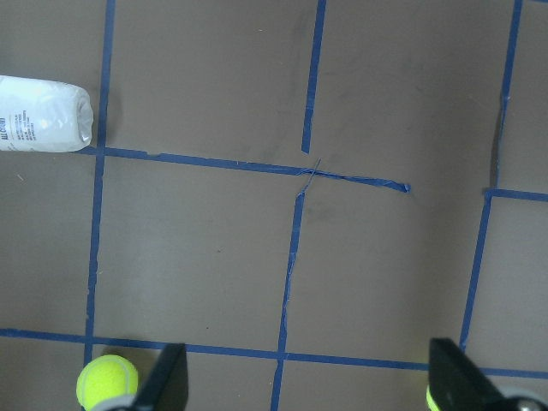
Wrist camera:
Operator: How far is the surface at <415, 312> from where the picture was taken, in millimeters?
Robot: approx. 515 millimeters
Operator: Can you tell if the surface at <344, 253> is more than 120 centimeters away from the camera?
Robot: no
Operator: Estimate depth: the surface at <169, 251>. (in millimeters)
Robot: approx. 492 millimeters
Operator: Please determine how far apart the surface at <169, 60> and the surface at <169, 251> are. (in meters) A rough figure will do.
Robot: approx. 0.23 meters
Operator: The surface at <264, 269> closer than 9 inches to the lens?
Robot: no
